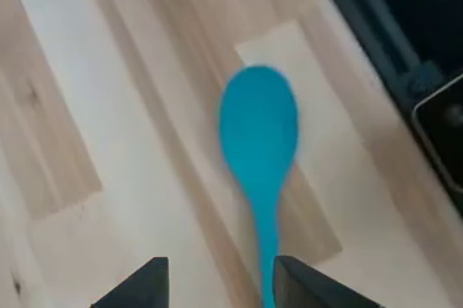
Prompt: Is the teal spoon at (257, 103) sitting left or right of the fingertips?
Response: Easy: right.

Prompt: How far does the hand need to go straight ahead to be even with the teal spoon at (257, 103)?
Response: Looks like 10.2 cm.

